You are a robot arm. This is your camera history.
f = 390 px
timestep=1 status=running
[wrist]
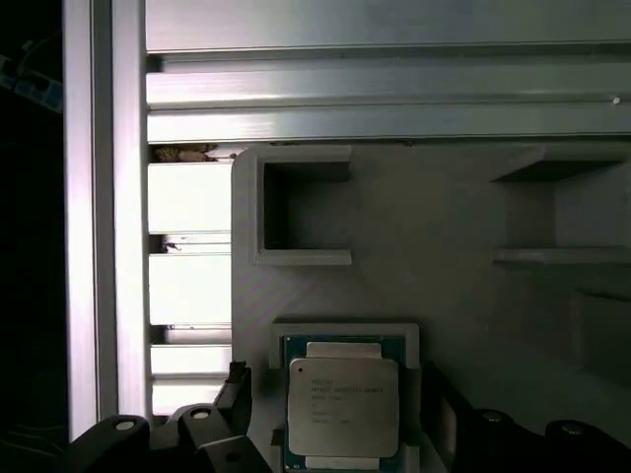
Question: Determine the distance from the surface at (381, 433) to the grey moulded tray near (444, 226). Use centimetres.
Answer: 8.5cm.

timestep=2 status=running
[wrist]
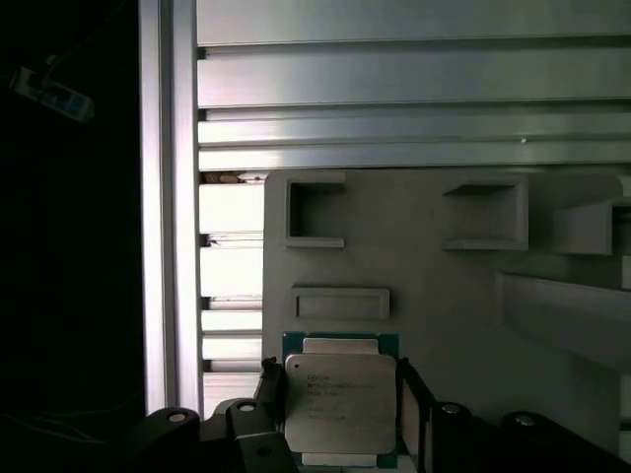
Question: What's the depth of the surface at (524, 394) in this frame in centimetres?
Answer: 23.6cm.

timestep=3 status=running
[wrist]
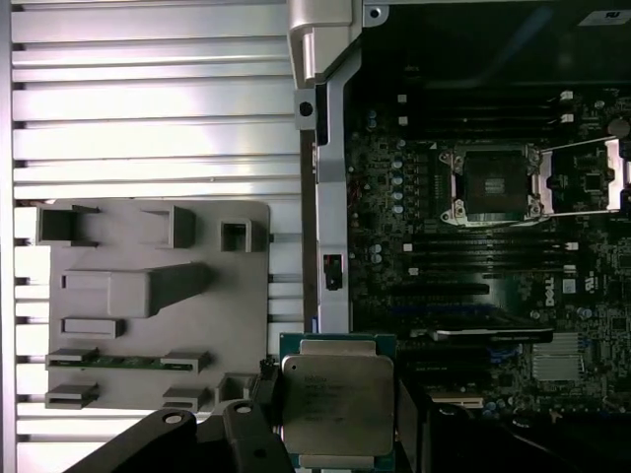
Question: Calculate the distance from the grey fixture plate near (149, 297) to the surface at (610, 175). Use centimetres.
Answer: 36.3cm.

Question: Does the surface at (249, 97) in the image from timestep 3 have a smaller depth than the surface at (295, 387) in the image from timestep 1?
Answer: No.

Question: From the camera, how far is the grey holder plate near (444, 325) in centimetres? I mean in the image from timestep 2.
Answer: 23.6cm.

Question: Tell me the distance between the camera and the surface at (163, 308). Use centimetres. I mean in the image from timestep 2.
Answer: 24.7cm.

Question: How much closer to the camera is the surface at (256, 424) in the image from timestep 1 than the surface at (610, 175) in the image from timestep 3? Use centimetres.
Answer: 15.2cm.

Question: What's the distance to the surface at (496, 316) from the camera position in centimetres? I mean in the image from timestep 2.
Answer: 23.5cm.

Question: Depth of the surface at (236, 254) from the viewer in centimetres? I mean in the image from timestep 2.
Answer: 24.6cm.

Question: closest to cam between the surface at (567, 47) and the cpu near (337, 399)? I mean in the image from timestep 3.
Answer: The cpu near (337, 399).

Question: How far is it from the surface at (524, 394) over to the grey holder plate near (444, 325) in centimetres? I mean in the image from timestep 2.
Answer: 6.5cm.

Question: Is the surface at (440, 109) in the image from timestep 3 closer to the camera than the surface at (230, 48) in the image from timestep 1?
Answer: No.

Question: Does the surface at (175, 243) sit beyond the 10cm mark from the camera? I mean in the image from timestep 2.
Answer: Yes.

